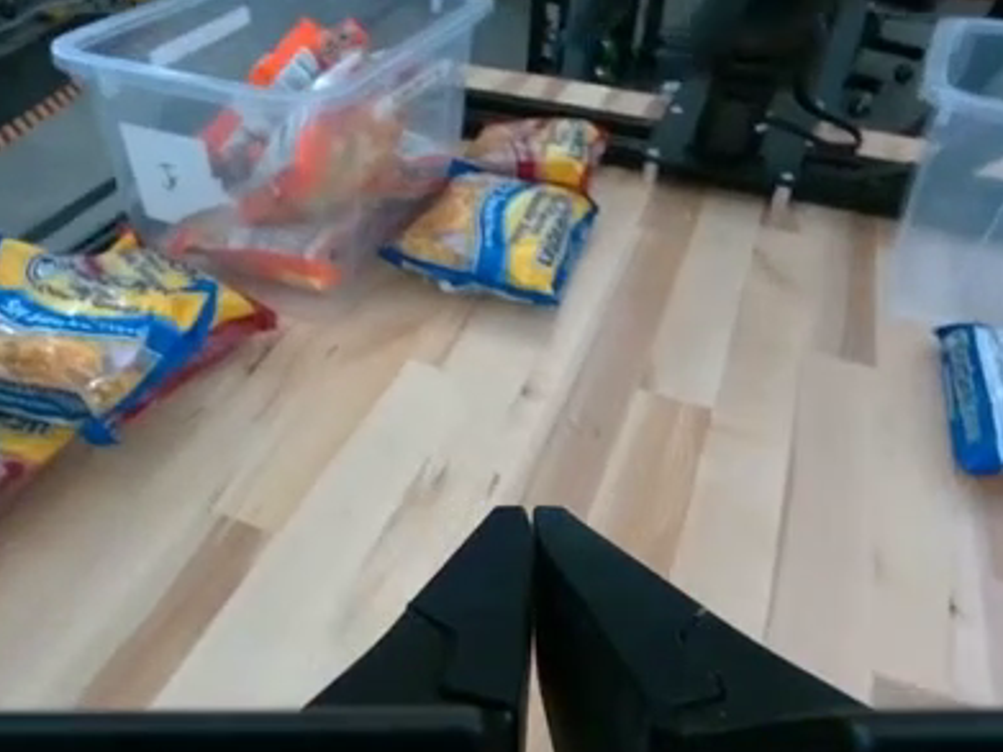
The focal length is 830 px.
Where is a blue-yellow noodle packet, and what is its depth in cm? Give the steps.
Location: (498, 237)
Edges: (415, 221), (581, 252)
Apparent size = sqrt((581 - 415)^2 + (252 - 221)^2) = 169 px
Physical size ≈ 12.1 cm
Depth = focal length * physical size / apparent size = 830 * 12.1 / 169 = 59.4 cm
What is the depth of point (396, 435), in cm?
46.3
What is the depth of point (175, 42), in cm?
56.7
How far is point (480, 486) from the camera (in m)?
0.434
